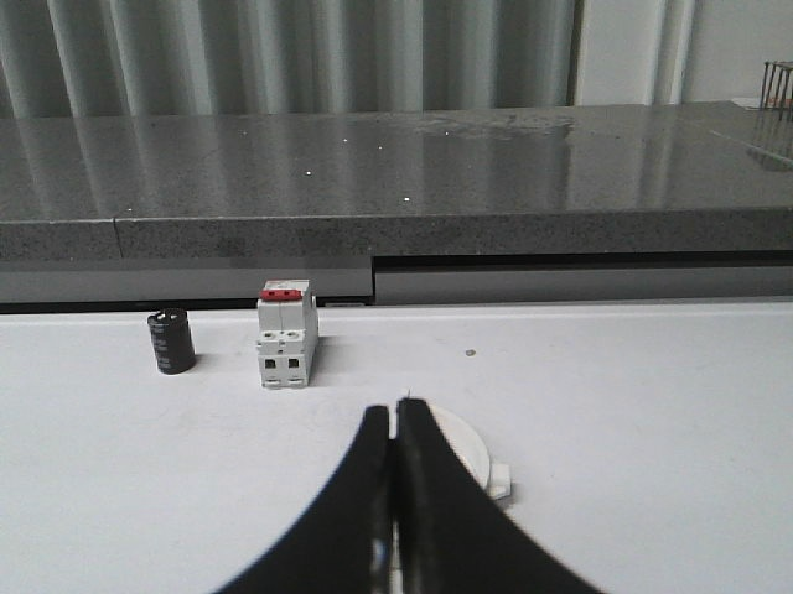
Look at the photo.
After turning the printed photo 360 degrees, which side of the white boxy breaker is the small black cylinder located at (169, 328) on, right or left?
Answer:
left
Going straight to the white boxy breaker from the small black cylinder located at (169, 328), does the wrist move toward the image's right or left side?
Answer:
right
